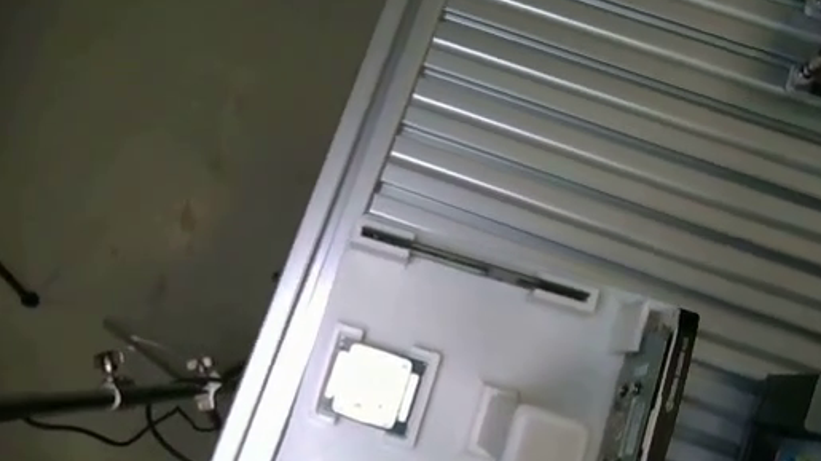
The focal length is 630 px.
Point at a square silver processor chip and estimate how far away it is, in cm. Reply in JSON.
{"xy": [370, 383], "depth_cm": 36.4}
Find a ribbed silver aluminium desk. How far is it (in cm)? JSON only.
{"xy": [625, 107], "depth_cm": 39.2}
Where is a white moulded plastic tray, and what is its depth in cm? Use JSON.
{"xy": [498, 330], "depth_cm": 37.6}
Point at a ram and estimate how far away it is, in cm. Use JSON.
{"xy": [625, 445], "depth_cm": 31.3}
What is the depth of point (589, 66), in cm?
39.6
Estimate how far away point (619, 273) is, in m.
0.384
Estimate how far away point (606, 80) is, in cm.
39.4
